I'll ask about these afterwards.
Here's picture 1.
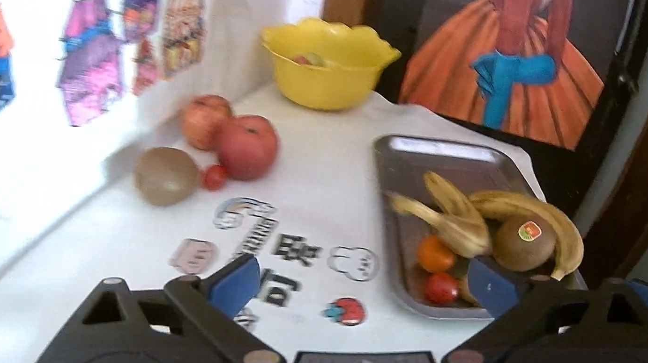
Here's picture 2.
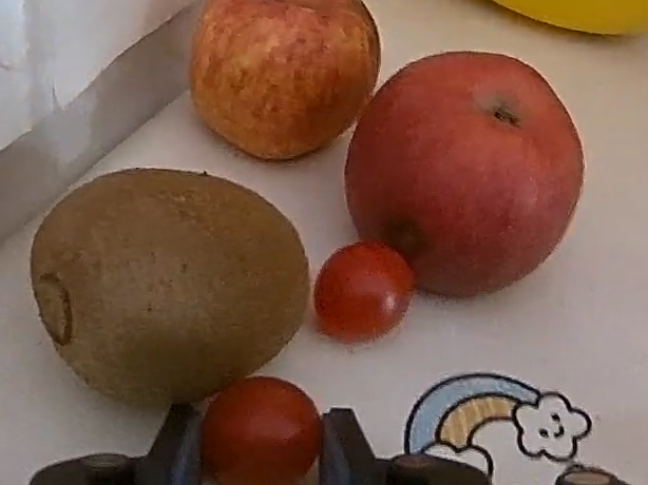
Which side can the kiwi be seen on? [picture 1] Right.
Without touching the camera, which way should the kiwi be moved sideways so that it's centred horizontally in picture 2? Right.
